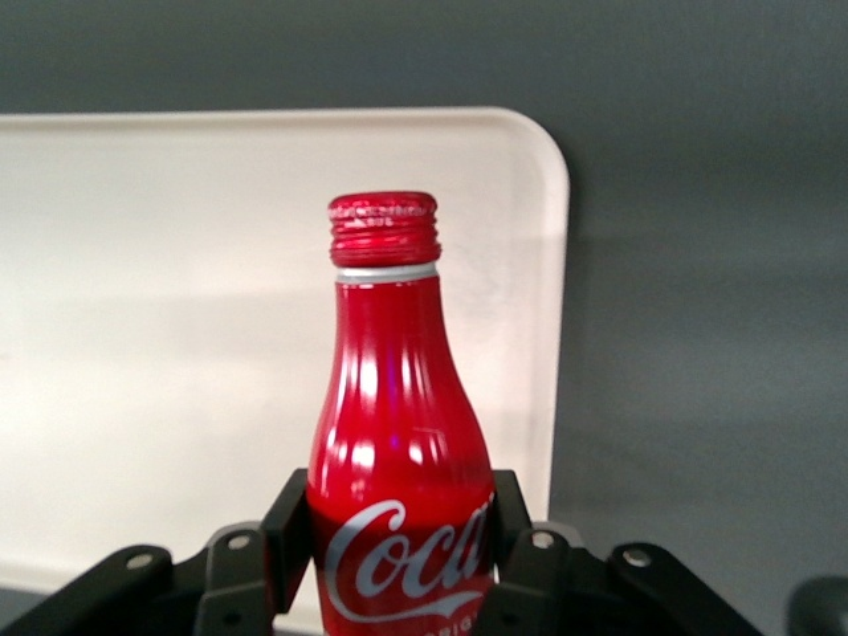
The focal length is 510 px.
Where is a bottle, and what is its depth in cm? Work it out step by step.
Pixel: (399, 484)
Endpoints: (322, 414), (473, 414)
Span in pixels = 473 - 322 = 151 px
True span ≈ 3.6 cm
Depth = focal length * true span / span in pixels = 510 * 3.6 / 151 = 12.2 cm
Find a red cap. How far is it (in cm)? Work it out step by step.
Pixel: (380, 228)
Endpoints: (332, 232), (435, 226)
Span in pixels = sqrt((435 - 332)^2 + (232 - 226)^2) = 103 px
True span ≈ 2.4 cm
Depth = focal length * true span / span in pixels = 510 * 2.4 / 103 = 11.9 cm
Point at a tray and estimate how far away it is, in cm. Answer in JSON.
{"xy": [166, 270], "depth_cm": 26.9}
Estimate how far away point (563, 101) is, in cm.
23.0
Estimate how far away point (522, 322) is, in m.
0.24
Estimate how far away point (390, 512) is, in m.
0.11
